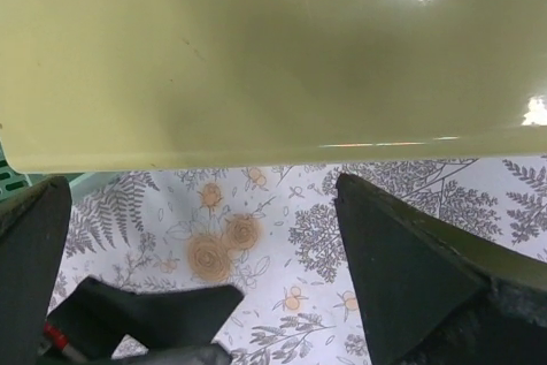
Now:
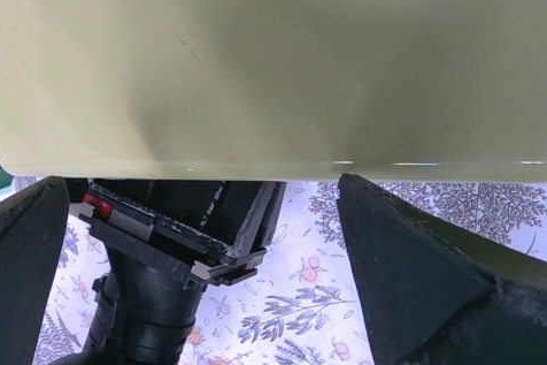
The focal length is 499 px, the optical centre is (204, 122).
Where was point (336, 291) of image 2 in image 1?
[317, 318]
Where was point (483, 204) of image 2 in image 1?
hidden
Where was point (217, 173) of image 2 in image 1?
moved
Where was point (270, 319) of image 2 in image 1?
[257, 350]
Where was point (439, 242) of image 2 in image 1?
on the gripper
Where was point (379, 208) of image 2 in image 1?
on the gripper
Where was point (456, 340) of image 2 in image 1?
on the gripper
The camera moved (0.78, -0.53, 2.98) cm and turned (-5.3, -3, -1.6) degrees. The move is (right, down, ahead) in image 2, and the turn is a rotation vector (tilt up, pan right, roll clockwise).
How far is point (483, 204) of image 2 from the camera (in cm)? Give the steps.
In image 1: hidden, so can't triangulate
Estimated depth: about 30.1 cm
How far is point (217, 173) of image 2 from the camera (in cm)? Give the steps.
In image 1: it moved, so can't triangulate
Estimated depth: about 16.9 cm
